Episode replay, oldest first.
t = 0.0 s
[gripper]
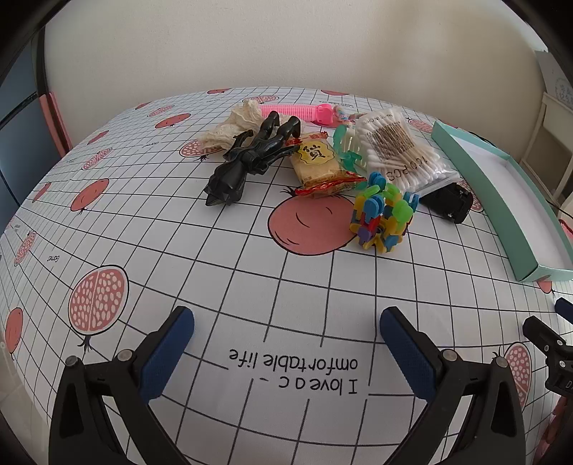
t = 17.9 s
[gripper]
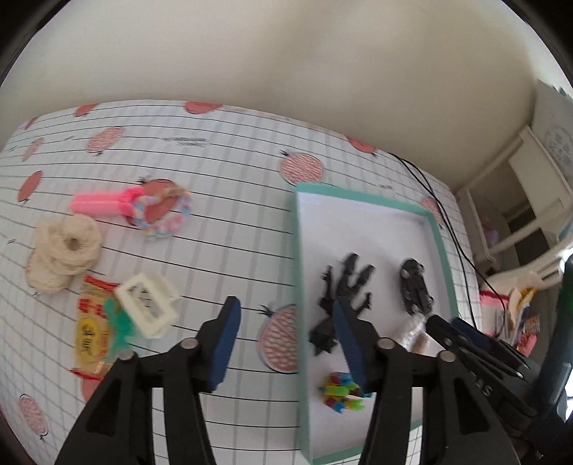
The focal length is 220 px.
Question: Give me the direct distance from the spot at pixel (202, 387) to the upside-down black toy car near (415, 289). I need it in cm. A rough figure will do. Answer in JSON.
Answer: {"value_cm": 24}

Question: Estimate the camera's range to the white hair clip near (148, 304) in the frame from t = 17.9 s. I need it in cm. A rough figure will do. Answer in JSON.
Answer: {"value_cm": 17}

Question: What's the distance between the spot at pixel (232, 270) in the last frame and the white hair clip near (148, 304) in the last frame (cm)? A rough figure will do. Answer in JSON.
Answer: {"value_cm": 9}

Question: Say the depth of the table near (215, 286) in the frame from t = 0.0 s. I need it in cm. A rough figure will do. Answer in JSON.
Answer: {"value_cm": 11}

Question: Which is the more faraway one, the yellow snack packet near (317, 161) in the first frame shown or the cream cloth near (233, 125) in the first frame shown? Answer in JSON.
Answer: {"value": "cream cloth"}

